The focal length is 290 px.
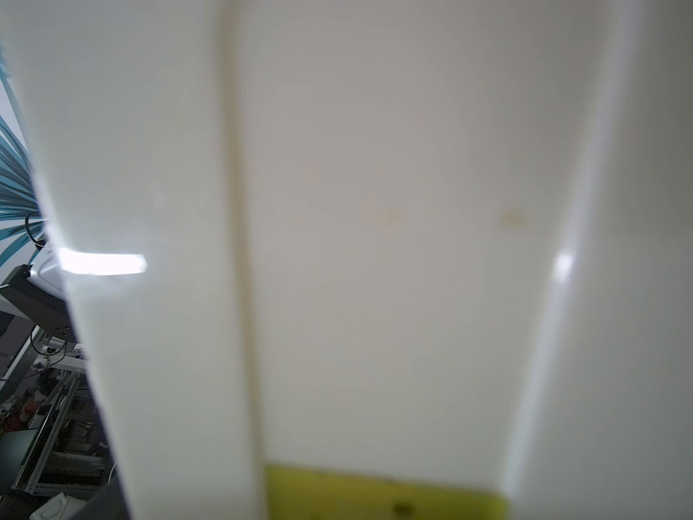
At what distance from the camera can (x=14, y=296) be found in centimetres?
27.8

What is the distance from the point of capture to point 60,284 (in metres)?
0.287

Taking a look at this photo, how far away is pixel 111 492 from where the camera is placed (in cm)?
7.4

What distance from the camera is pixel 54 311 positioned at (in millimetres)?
300
